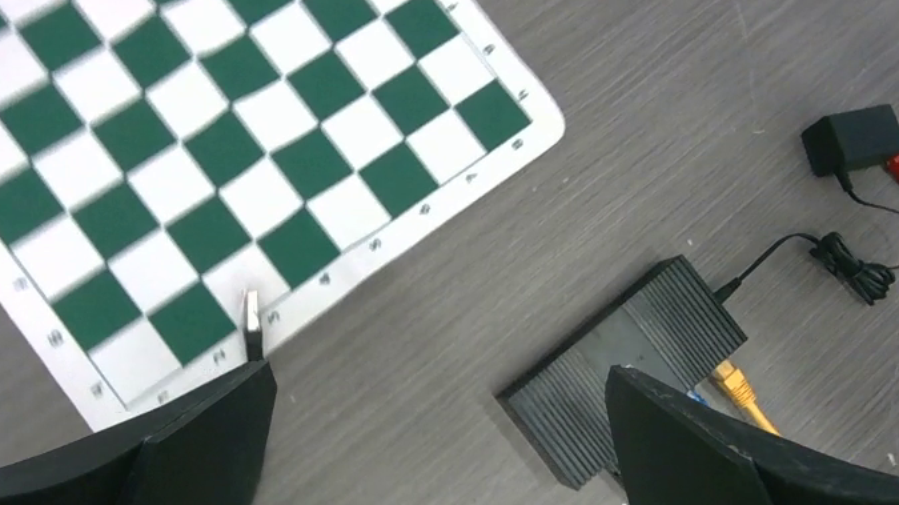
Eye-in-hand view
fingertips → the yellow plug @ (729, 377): 0.263 meters
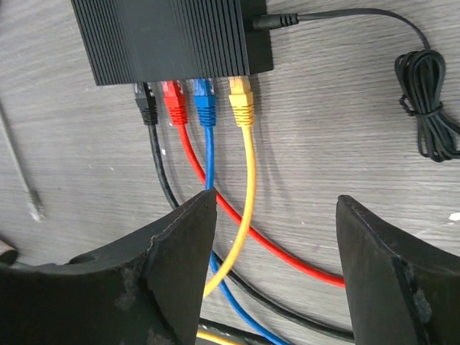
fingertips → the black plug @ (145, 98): 0.151 meters
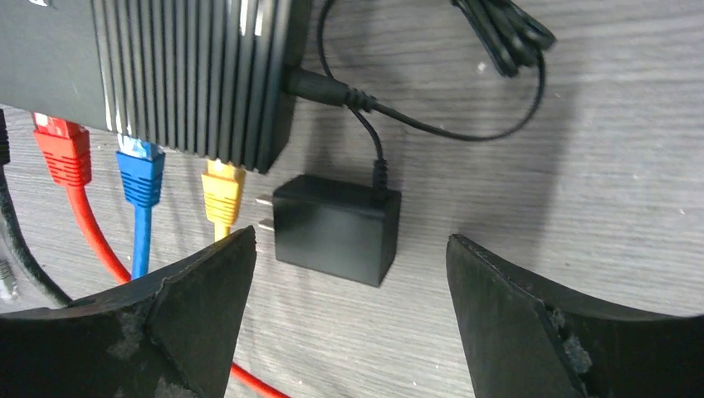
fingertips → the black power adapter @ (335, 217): 0.016 meters
